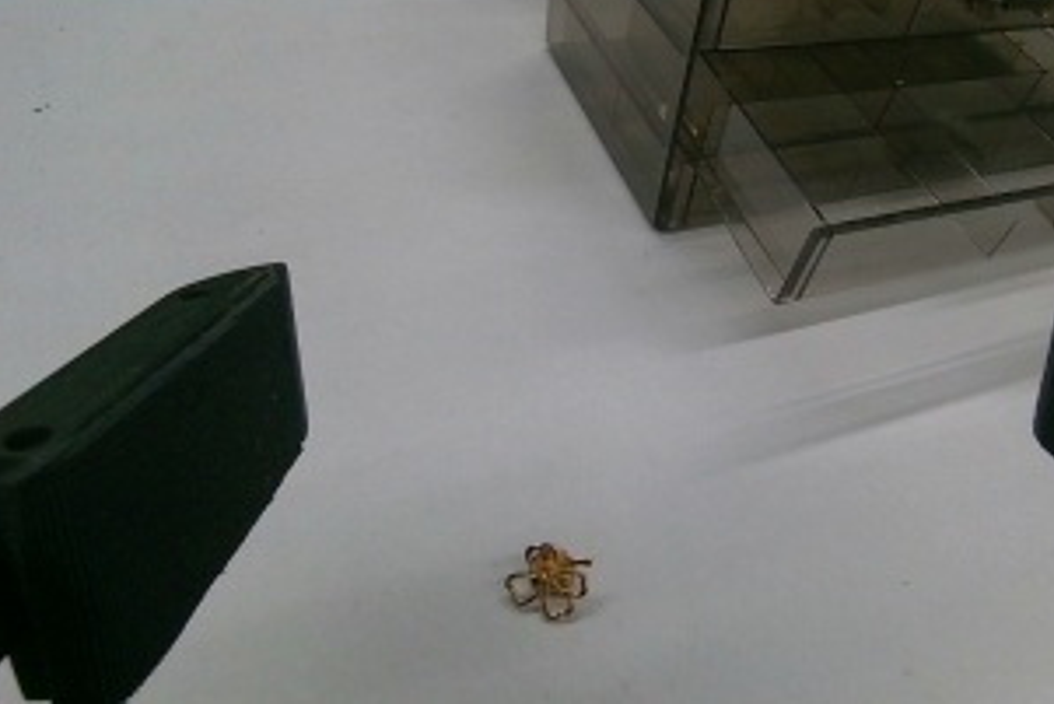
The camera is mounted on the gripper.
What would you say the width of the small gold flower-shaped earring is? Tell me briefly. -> The span of the small gold flower-shaped earring from edge to edge is 1.6 centimeters.
